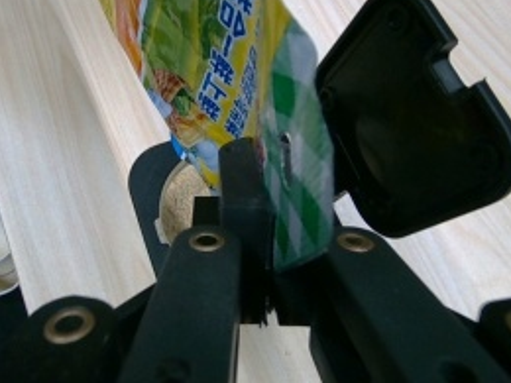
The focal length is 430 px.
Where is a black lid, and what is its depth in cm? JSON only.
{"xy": [427, 142], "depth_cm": 13.3}
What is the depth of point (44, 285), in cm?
24.4
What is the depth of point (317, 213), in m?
0.07
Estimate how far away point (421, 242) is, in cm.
26.3
